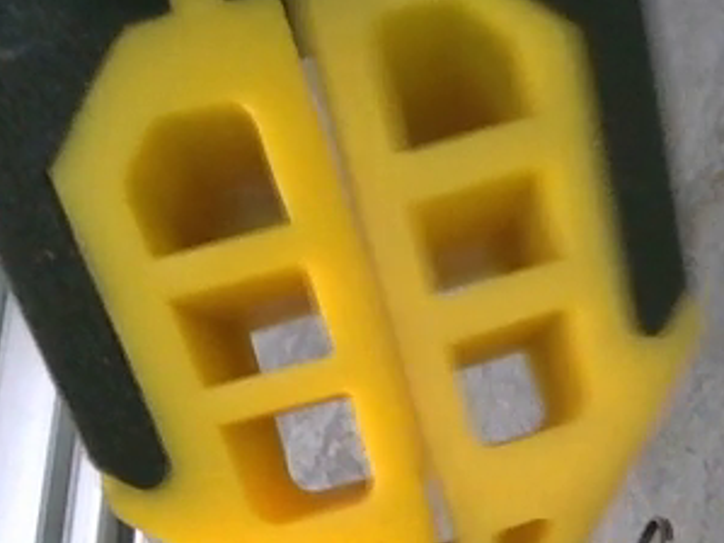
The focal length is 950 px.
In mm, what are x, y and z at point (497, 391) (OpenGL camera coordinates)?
(41, -36, -282)

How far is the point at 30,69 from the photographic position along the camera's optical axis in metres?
0.07

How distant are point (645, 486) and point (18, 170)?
22.8 centimetres

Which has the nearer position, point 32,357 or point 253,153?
point 253,153

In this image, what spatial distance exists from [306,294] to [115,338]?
0.61 inches

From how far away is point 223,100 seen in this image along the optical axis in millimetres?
71

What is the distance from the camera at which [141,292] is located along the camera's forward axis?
0.241 ft

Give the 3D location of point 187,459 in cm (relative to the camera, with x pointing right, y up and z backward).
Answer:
(-1.4, -1.5, -7.6)

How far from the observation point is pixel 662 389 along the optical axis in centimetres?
7.8

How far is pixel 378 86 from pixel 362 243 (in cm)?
1.2

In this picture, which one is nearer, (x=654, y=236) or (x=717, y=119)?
(x=654, y=236)

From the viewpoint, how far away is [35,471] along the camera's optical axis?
11.44 inches

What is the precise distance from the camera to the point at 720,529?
0.25 meters

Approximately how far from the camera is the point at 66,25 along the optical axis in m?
0.07

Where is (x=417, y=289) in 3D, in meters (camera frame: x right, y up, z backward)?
(0.004, -0.002, -0.074)

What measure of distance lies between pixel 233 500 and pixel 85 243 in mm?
23

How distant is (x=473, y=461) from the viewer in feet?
0.25

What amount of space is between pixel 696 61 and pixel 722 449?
0.440 ft

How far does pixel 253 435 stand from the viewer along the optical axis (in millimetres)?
81

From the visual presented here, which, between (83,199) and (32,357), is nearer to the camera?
(83,199)
